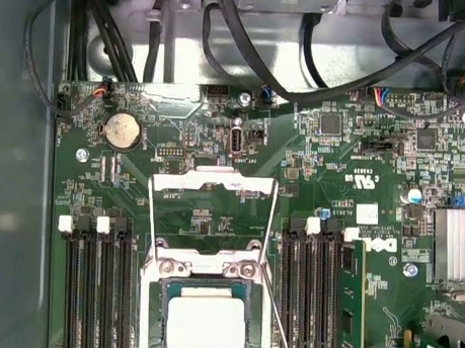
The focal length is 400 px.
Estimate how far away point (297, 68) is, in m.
0.25
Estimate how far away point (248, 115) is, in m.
0.24
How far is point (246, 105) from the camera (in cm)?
23.7
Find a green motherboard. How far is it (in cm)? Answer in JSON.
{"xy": [363, 178], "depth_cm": 23.8}
